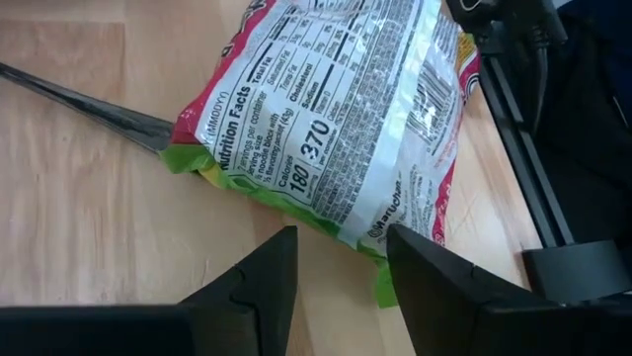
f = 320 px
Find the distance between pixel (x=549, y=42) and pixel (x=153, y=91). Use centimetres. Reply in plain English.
Pixel (x=549, y=42) and pixel (x=153, y=91) sit about 19.4 cm from each other.
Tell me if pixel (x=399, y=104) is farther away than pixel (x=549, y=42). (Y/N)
N.
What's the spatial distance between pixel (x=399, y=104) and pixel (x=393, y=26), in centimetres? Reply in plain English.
The straight-line distance between pixel (x=399, y=104) and pixel (x=393, y=26) is 3.7 cm.
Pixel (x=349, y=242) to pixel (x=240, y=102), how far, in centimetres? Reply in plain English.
In the real scene, pixel (x=349, y=242) and pixel (x=240, y=102) are separated by 6.0 cm, point to point.
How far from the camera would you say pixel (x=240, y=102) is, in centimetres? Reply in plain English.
Pixel (x=240, y=102) has a depth from the camera of 9.9 cm.
